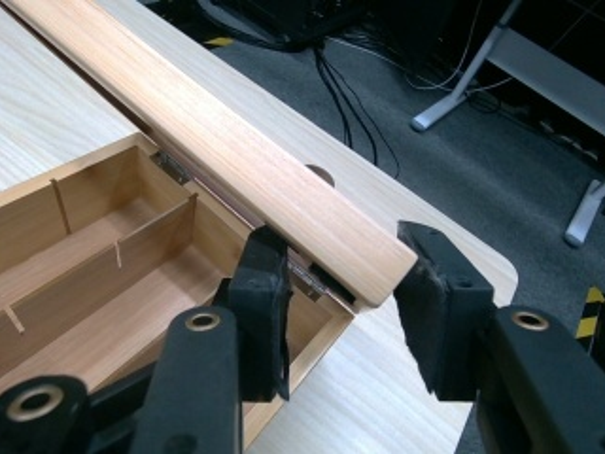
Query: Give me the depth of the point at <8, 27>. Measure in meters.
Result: 0.48 metres
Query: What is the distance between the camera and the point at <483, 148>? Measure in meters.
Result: 1.74 metres
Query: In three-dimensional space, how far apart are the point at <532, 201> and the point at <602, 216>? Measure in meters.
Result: 0.35 metres
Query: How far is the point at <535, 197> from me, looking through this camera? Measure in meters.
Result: 1.63 metres
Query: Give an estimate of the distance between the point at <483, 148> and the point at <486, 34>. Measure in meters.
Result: 0.54 metres
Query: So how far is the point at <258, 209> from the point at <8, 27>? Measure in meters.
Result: 0.56 metres
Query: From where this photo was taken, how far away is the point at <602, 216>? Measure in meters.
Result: 1.69 metres
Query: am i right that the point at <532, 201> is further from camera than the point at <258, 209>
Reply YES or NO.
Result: YES
